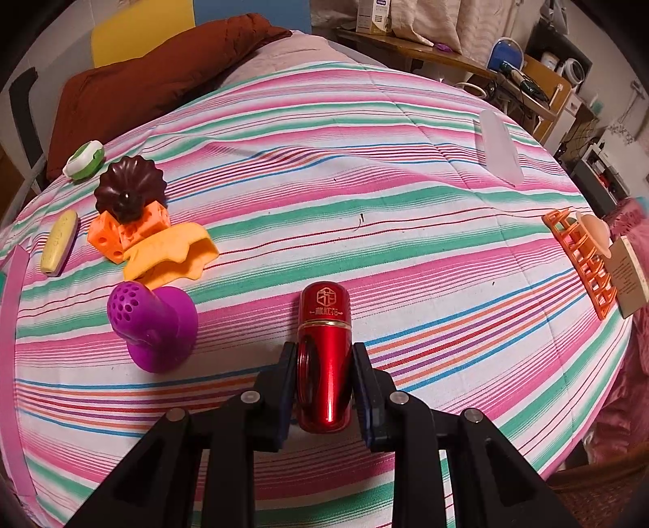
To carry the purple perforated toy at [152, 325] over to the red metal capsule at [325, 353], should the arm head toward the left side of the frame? no
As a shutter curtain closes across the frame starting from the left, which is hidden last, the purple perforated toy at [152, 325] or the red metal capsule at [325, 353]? the red metal capsule
